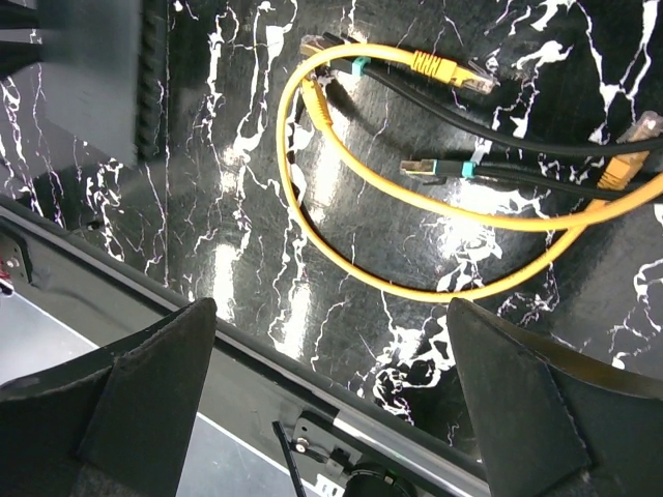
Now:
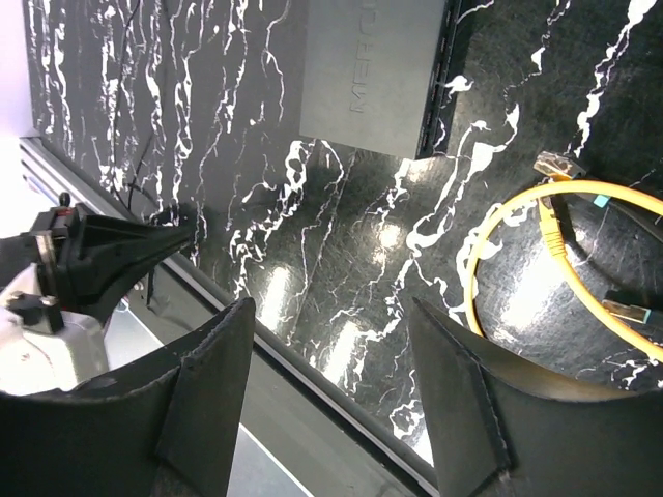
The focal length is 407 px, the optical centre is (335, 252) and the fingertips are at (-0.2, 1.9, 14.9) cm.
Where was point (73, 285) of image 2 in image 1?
out of view
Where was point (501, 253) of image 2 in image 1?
[315, 138]
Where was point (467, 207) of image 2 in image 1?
[276, 98]
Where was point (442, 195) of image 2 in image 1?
[252, 90]
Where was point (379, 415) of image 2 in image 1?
[260, 334]
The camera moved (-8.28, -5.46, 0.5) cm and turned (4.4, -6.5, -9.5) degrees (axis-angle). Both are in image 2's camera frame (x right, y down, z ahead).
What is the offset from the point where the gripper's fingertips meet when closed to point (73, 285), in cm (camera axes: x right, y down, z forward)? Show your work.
In image 1: out of view, so can't triangulate
Depth ~ 25.2 cm
Right of the camera ~ -16.5 cm
Down from the camera ~ 2.0 cm
Offset = (right, down, depth) - fingertips = (-16.5, 2.0, 25.2) - (-0.2, 1.9, 14.9) = (-16.3, 0.1, 10.3) cm
If I closed now, would that point be between the fingertips? no
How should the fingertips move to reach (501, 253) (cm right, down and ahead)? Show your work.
In image 1: (315, 138)
Lens distortion: small
Corrected for the turn = (315, 138) rotated by (-4.4, 6.5, 9.5) degrees = (377, 173)
Disparity in x = 377 - 501 = -124 px
Pixels from centre = 377 - 335 = 42 px
Depth = (focal length * move right - pixels from centre * move ahead) / disparity = (407 * (-8.28) - 42 * 0.5) / (-124) = (-3369.96 - 21) / (-124) = -3390.96 / (-124) = 27.3 cm
Right of the camera = (x - centre x) * depth / focal length = (501 - 335) * 27.3 / 407 = 11.1 cm
Down from the camera = (y - centre y) * depth / focal length = (253 - 252) * 27.3 / 407 = 0.1 cm
Offset = (right, down, depth) - fingertips = (11.1, 0.1, 27.3) - (-0.2, 1.9, 14.9) = (11.3, -1.8, 12.4) cm
If I closed now, would that point be between the fingertips? no
